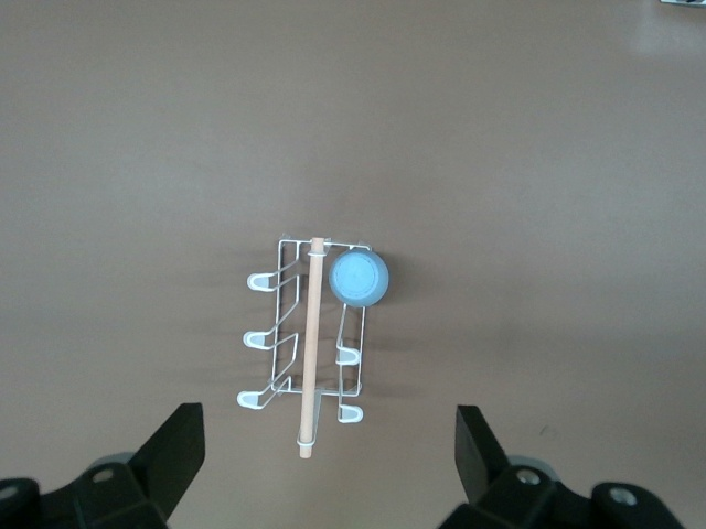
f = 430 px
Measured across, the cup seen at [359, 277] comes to 7.1 cm.
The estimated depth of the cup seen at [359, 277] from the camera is 48.0 cm.
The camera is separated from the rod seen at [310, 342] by 47.1 cm.
